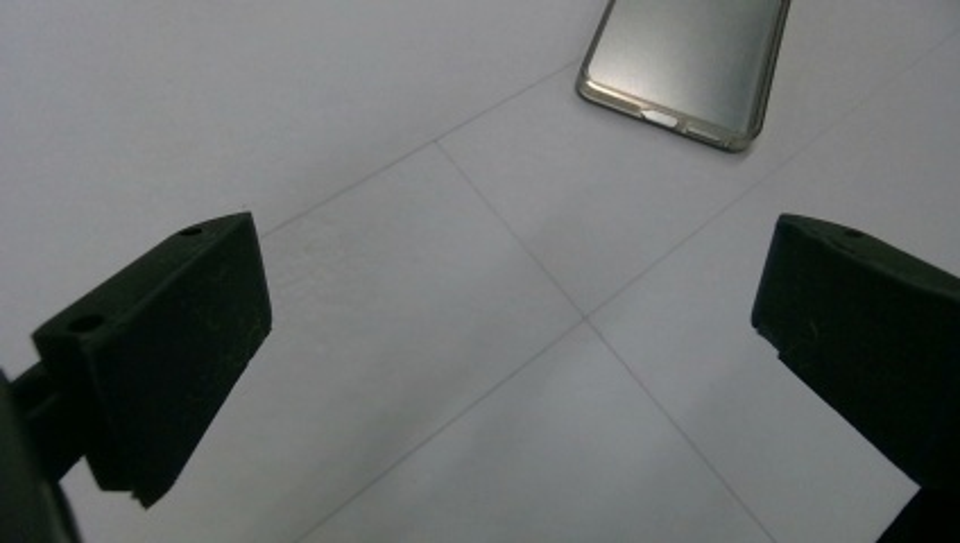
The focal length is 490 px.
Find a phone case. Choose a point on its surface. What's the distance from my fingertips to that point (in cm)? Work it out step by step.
Where the fingertips would meet: pixel (501, 250), depth ≈ 10.8 cm
Phone case: pixel (682, 57), depth ≈ 22.6 cm
Forward = object depth − fingertip depth = 22.6 − 10.8 = 11.8 cm
Right of the fingertips ≈ 8.9 cm
Down from the fingertips ≈ -9.5 cm
Total distance = √(forward² + right² + down²) = √(11.8² + 8.9² + (-9.5)²) = 17.6 cm
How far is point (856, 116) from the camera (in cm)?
22.0
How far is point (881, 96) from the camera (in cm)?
22.5
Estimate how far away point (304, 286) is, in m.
0.17
